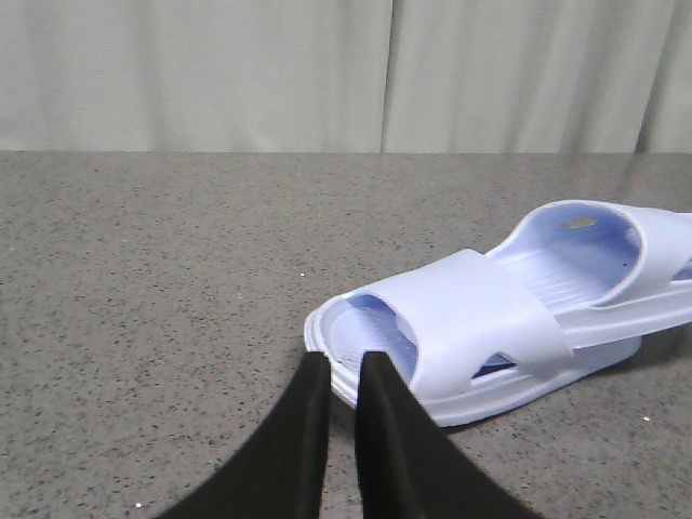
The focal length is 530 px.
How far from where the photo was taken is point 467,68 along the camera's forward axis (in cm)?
63.1

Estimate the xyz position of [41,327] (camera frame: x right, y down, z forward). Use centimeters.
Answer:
(-17.7, 5.2, 31.2)

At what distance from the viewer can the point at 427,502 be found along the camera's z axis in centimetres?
6.4

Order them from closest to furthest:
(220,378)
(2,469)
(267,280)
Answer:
(2,469), (220,378), (267,280)

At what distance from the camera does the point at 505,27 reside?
2.044 ft

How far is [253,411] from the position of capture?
10.86 inches

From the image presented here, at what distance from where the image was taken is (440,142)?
66.0 centimetres

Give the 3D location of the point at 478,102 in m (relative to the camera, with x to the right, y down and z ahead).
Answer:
(0.163, -0.168, 0.661)

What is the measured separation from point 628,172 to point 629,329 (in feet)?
1.528

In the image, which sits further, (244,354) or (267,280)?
(267,280)

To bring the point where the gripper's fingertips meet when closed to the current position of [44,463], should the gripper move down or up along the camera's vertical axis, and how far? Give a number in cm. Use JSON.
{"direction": "down", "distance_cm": 6.6}

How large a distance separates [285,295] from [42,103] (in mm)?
325

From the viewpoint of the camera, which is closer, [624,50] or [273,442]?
[273,442]

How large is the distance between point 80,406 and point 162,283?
0.357 ft

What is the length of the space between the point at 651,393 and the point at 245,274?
0.272 meters

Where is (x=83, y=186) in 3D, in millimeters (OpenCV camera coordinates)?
(-231, -45, 472)

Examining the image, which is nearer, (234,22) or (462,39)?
(234,22)

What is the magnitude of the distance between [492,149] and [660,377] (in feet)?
1.362

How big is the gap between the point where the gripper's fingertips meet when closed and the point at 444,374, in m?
0.150

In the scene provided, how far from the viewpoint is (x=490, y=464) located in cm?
26.6

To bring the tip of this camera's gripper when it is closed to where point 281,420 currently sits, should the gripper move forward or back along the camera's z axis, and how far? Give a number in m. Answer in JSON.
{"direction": "back", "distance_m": 0.033}

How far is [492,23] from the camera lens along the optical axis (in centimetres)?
61.5

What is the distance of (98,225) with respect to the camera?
41.9 cm

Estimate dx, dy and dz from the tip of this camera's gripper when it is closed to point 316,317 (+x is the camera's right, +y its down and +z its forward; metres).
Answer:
(-0.016, 0.010, 0.174)

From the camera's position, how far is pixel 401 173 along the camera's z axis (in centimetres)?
59.2

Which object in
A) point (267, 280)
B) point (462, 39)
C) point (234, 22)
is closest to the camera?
point (267, 280)

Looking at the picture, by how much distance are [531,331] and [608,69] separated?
55.6cm
